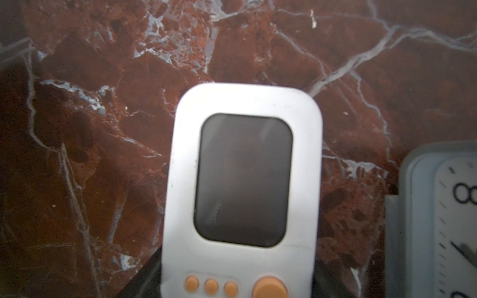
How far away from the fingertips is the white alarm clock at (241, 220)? ~29mm.
